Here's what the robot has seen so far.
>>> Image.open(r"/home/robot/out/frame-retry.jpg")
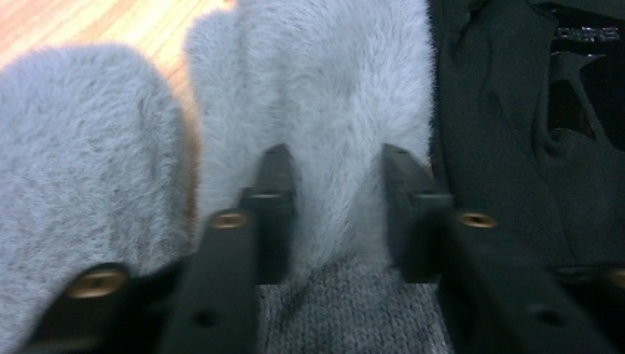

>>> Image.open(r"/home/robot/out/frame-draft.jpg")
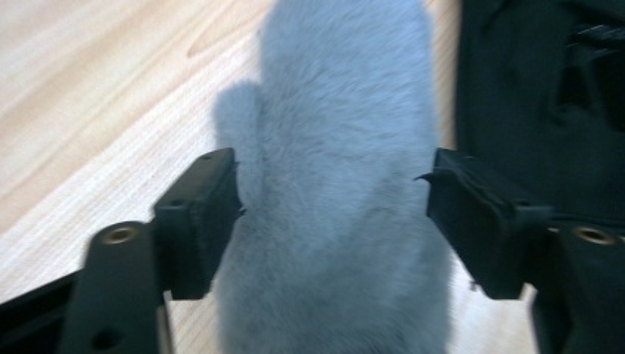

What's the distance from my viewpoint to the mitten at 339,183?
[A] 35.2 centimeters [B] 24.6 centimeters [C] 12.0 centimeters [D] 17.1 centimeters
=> C
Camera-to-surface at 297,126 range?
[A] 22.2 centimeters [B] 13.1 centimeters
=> B
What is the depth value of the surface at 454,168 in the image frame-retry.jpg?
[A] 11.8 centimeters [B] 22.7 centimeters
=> A
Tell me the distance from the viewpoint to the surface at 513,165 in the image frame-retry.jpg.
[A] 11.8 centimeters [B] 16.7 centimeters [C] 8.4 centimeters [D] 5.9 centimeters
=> A
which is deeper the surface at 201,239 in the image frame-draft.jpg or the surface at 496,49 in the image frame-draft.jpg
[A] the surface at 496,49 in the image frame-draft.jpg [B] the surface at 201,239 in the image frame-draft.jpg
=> A
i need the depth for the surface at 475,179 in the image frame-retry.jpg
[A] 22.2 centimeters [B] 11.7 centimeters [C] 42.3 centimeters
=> B
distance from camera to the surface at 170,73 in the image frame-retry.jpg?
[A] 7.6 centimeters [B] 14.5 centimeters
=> B
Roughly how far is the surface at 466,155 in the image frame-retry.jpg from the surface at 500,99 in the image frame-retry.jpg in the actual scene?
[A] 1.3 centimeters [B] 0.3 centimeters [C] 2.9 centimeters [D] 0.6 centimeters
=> C
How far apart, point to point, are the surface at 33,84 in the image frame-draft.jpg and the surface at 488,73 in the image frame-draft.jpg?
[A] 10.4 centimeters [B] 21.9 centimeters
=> B
